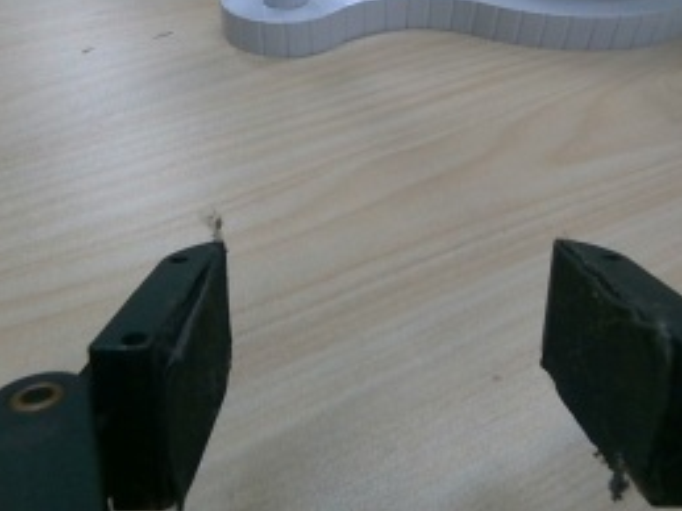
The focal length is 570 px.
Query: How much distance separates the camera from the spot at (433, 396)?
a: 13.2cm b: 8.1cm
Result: a
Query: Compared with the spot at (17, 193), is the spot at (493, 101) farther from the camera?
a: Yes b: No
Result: a
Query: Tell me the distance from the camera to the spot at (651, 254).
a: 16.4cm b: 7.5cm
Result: a
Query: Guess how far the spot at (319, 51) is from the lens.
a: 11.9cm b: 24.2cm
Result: b
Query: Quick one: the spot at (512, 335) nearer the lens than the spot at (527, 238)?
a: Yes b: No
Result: a
